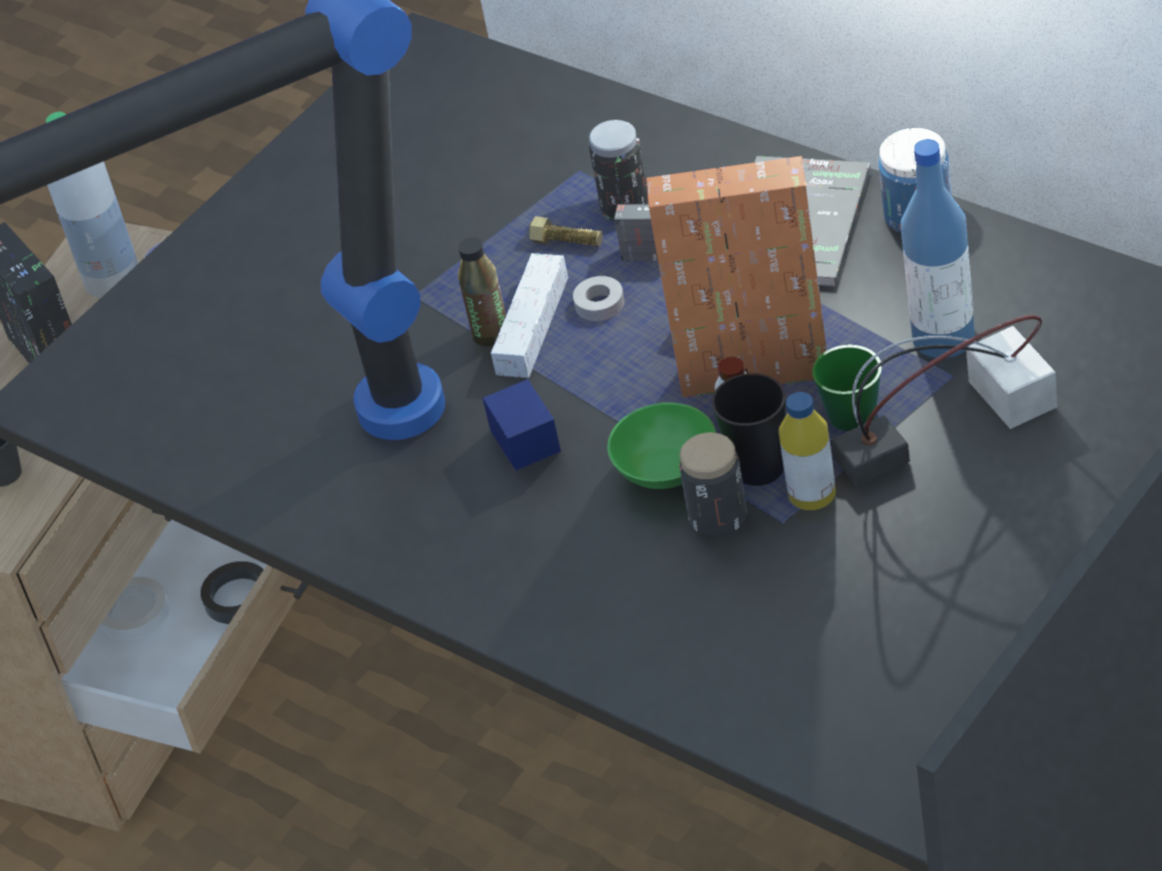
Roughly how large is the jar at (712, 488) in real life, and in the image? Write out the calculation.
Actual size ~ 12.1 cm
Opposite edges: (704, 434), (720, 534)
Apparent size = sqrt((720 - 704)**2 + (534 - 434)**2) = 101 px
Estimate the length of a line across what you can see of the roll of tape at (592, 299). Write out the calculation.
Actual size ~ 6.2 cm
Opposite edges: (574, 303), (622, 294)
Apparent size = sqrt((622 - 574)**2 + (303 - 294)**2) = 49 px
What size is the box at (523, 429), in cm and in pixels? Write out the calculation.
Actual size ~ 9.5 cm
Opposite edges: (506, 388), (537, 461)
Apparent size = sqrt((537 - 506)**2 + (461 - 388)**2) = 79 px
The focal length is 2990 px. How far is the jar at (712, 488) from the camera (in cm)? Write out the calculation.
Distance from the camera = focal length * actual size / apparent size = 2990 * 12.1 / 101 = 358.2 cm
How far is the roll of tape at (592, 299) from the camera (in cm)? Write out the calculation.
Distance from the camera = focal length * actual size / apparent size = 2990 * 6.2 / 49 = 378.3 cm
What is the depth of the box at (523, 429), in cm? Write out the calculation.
Distance from the camera = focal length * actual size / apparent size = 2990 * 9.5 / 79 = 359.6 cm
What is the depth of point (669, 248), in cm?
345.3
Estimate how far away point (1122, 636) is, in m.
3.256
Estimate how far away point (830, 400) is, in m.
3.503
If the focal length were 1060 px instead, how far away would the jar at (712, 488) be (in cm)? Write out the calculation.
Distance from the camera = focal length * actual size / apparent size = 1060 * 12.1 / 101 = 127.0 cm
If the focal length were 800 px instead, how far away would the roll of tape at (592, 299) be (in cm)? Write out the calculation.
Distance from the camera = focal length * actual size / apparent size = 800 * 6.2 / 49 = 101.2 cm
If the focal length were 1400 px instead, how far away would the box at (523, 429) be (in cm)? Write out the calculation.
Distance from the camera = focal length * actual size / apparent size = 1400 * 9.5 / 79 = 168.4 cm
